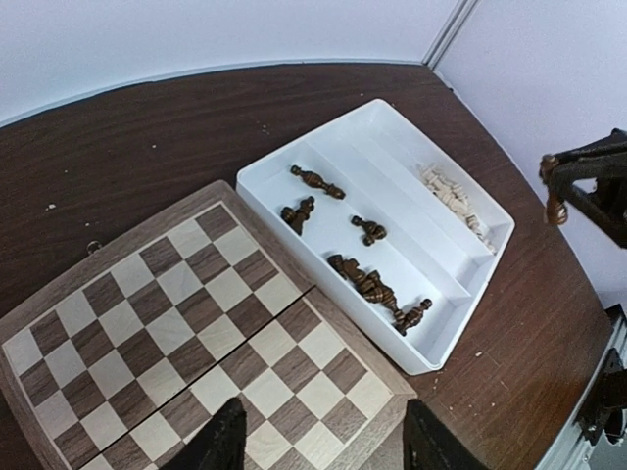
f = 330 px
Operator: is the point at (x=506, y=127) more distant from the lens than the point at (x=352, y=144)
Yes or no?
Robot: Yes.
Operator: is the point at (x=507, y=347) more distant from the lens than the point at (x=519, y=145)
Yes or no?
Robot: No.
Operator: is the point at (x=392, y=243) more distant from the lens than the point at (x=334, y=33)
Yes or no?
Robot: No.
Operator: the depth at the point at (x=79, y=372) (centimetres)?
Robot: Along the camera's viewing axis, the point at (x=79, y=372) is 19.7 centimetres out.
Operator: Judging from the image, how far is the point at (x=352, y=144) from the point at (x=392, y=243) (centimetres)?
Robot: Between the point at (x=352, y=144) and the point at (x=392, y=243), the distance is 15.0 centimetres.
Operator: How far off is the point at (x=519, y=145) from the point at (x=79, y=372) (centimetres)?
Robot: Taking depth into account, the point at (x=79, y=372) and the point at (x=519, y=145) are 80.8 centimetres apart.
